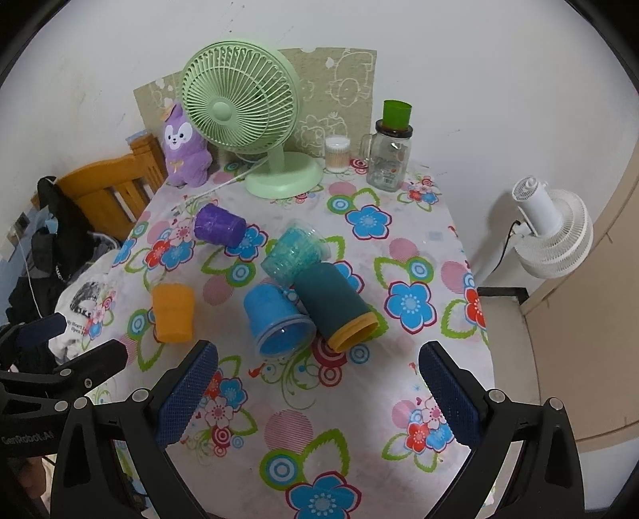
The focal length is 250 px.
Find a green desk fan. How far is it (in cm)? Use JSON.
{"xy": [240, 89], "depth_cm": 25.2}
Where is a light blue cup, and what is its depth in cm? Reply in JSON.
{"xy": [276, 319], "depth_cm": 25.5}
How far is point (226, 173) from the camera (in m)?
0.548
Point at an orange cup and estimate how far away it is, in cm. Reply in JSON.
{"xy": [174, 300], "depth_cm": 28.7}
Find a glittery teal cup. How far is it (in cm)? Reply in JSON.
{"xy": [300, 247], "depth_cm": 32.6}
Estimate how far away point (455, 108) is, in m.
0.415
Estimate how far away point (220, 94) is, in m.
0.260
